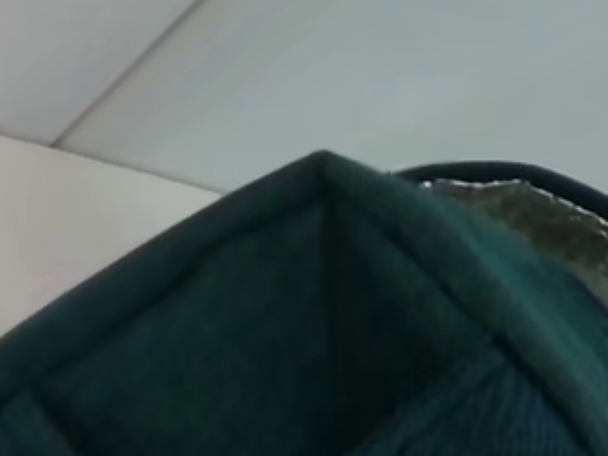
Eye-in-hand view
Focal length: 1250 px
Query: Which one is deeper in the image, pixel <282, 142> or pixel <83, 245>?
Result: pixel <282, 142>
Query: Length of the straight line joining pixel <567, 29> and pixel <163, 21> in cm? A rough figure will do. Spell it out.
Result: nineteen centimetres
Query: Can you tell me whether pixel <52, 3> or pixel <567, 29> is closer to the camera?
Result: pixel <52, 3>
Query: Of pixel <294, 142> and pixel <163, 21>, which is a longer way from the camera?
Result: pixel <294, 142>
